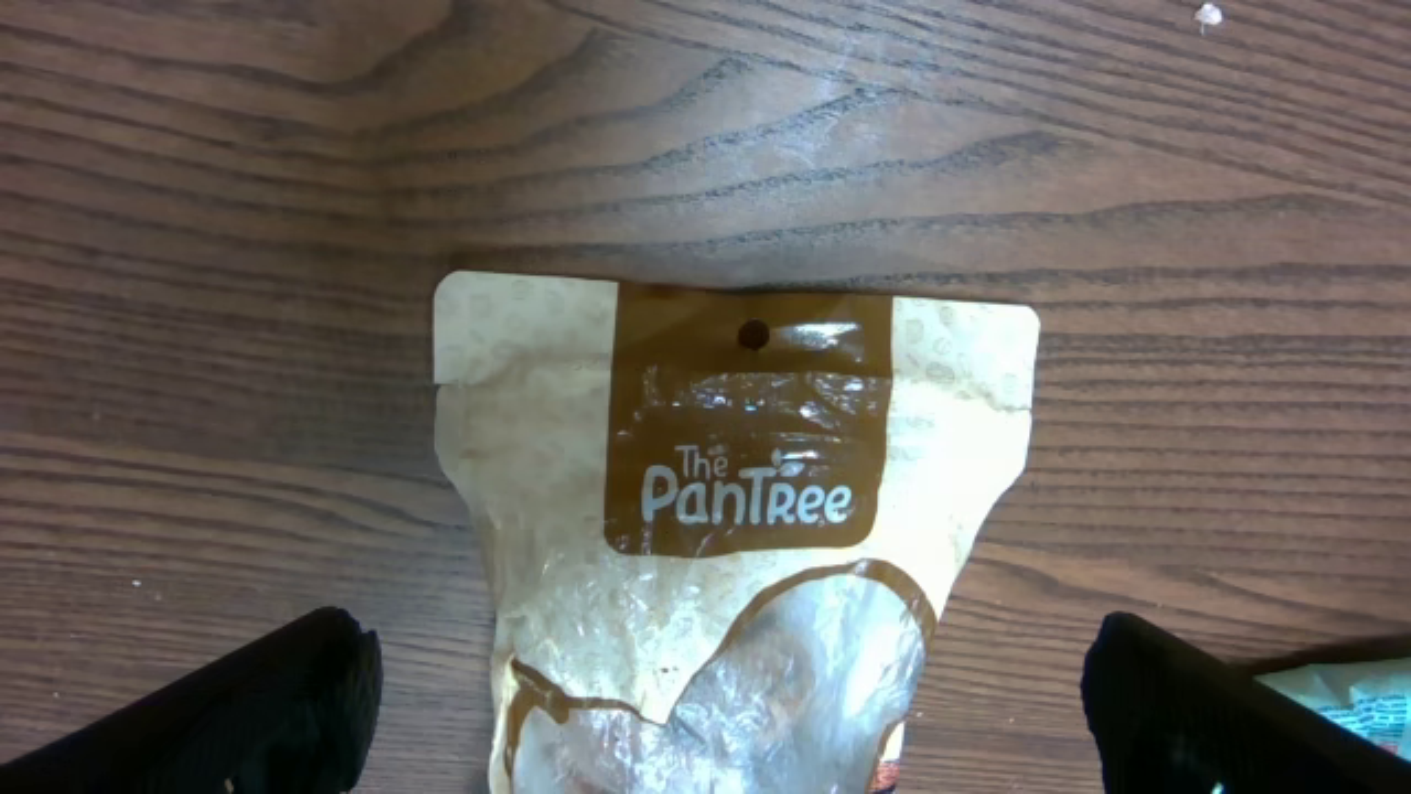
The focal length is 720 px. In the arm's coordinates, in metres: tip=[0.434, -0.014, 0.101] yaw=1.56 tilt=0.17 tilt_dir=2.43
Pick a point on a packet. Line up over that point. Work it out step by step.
Packet: pixel (733, 459)
Spot straight below the gripper: (668, 431)
Gap right in the image ≈ 0.016 m
Gap up in the image ≈ -0.007 m
Image right, in the arm's axes = (cos(yaw), sin(yaw)) = (cos(1.56), sin(1.56)) = (0.011, 1.000)
Image up, in the arm's axes = (-sin(yaw), cos(yaw)) = (-1.000, 0.011)
Move = gap right × image right + gap up × image up = 0.016 × (0.011, 1.000) + (-0.007) × (-1.000, 0.011) = (0.007, 0.016) m
New position = tip + move = (0.434, -0.014) + (0.007, 0.016) = (0.441, 0.002) m
Distance to move = √(0.007² + 0.016²) = 0.017 m
Lined up to begin with (within 0.02 m)? 0.017 < 0.02, so yes
